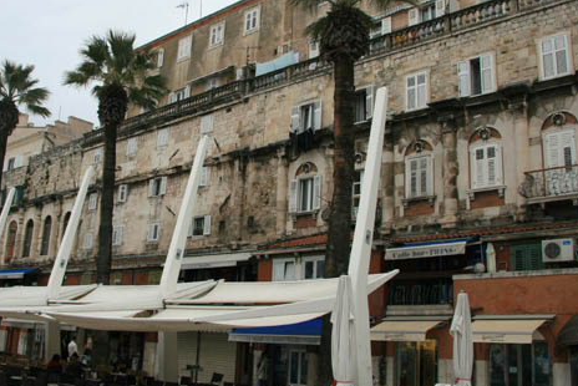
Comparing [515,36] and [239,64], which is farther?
[239,64]

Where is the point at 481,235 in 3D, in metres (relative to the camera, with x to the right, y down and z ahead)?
(5.76, 1.28, 18.82)

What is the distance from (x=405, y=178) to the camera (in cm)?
2175

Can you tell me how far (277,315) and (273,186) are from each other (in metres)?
16.1

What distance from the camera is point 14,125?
33.5 meters

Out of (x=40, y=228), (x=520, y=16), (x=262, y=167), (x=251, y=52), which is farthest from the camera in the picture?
(x=40, y=228)

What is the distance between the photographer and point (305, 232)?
79.5 feet

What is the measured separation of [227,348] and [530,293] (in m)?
12.5

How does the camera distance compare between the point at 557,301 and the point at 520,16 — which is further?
the point at 520,16

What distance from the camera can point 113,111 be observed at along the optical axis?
2473 centimetres

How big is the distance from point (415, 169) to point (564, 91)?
5284 mm

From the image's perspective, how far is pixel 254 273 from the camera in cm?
2504

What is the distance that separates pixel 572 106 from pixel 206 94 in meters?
17.8

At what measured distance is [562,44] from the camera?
19.2 meters

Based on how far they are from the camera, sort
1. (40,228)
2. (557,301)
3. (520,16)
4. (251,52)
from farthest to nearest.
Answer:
(40,228) → (251,52) → (520,16) → (557,301)

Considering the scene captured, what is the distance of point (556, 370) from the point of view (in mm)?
16555

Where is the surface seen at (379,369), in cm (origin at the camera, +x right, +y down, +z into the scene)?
(291, 571, 2033)

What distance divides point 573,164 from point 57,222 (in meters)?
30.3

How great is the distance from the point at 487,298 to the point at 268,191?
10981 millimetres

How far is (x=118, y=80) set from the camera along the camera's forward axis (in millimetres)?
25326

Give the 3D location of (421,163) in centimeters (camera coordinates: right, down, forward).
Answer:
(457, -103, 2146)

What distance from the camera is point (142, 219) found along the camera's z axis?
105 feet

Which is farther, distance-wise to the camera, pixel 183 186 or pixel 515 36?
pixel 183 186
